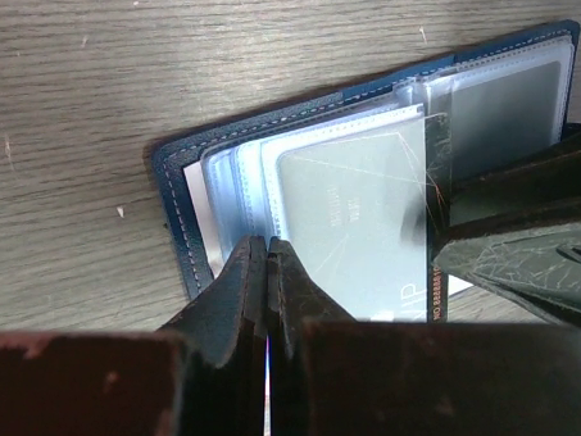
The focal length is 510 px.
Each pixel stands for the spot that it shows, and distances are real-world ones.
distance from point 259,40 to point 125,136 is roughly 0.043 m
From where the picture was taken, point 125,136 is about 0.125 m away.
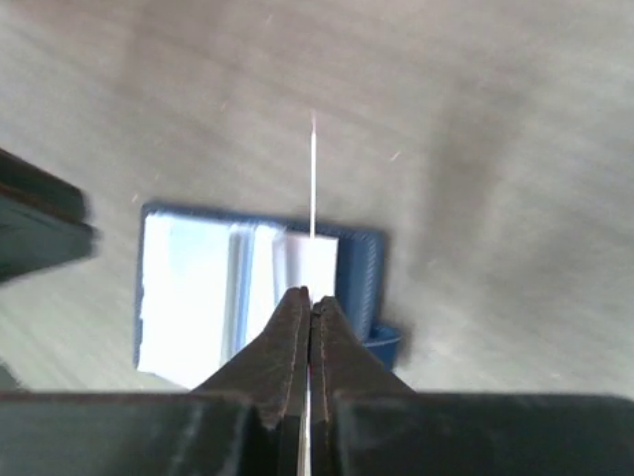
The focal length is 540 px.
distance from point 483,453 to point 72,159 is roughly 0.377 m
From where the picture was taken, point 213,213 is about 0.305 m away.
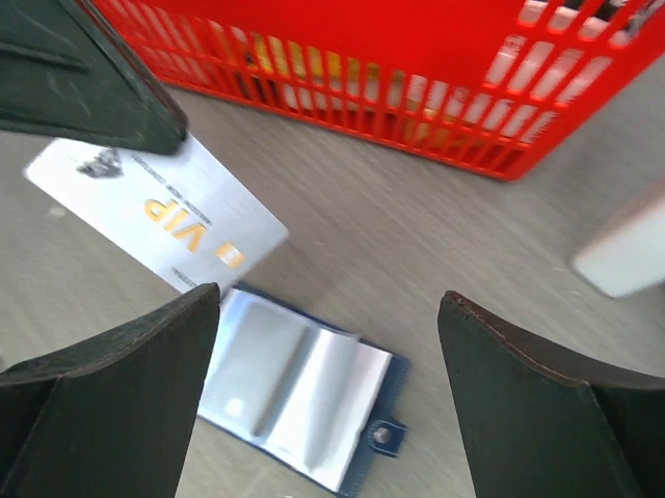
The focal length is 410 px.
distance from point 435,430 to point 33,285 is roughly 0.339 m
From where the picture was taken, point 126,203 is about 0.153 m away.
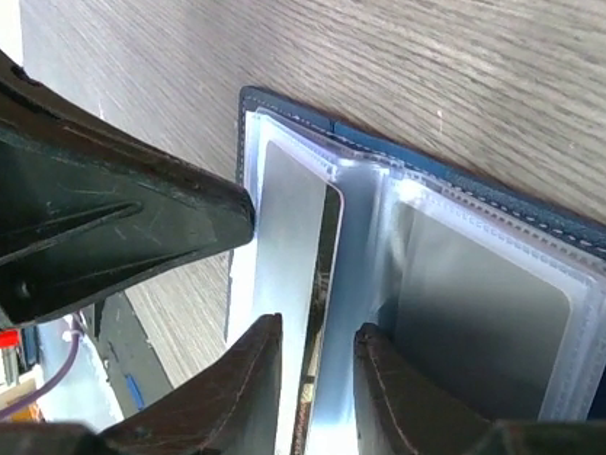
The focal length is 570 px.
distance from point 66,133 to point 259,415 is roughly 0.107 m
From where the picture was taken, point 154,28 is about 0.274 m away.
